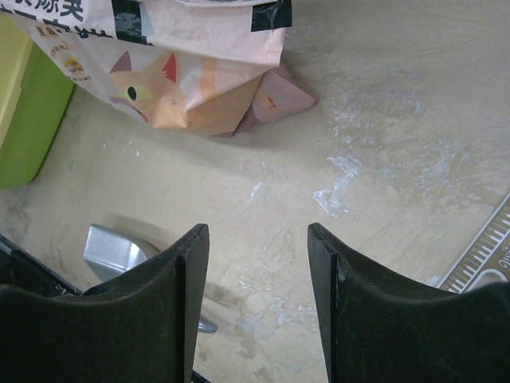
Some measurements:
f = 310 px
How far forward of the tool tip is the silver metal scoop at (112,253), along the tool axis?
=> 4.6 in
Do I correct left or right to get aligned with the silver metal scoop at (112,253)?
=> left
